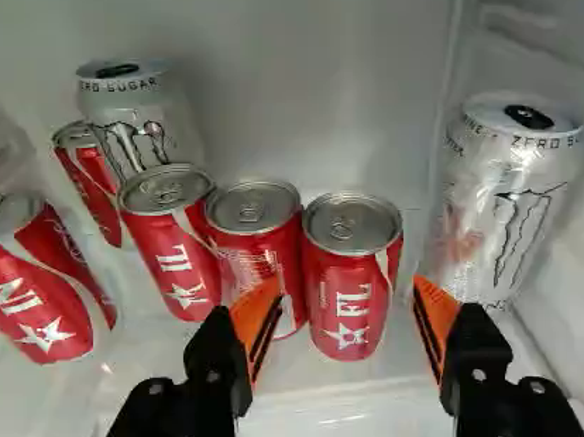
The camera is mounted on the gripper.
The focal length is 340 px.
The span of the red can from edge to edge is 4.9 cm.
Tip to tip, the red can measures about 10.7 cm.
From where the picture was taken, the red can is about 17.0 cm away.
